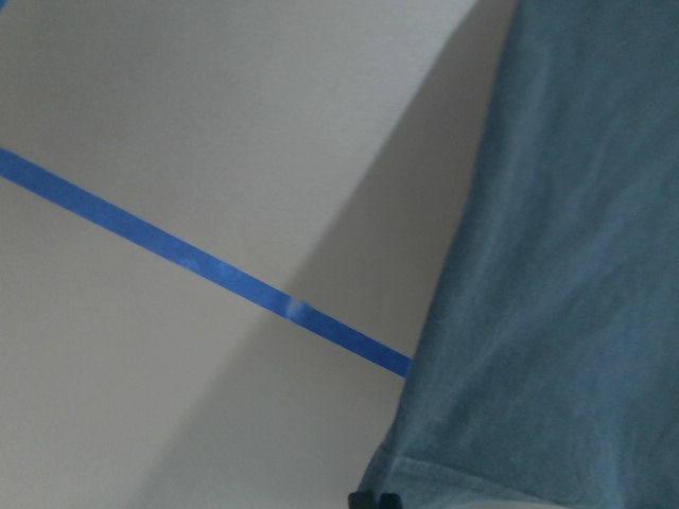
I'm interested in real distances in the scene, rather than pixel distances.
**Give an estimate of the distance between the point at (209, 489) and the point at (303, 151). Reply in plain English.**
The direct distance between the point at (209, 489) and the point at (303, 151) works out to 6.2 inches.

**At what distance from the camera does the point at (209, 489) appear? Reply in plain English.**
The distance from the camera to the point at (209, 489) is 8.7 inches.

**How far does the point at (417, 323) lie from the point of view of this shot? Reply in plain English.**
The depth of the point at (417, 323) is 9.6 inches.

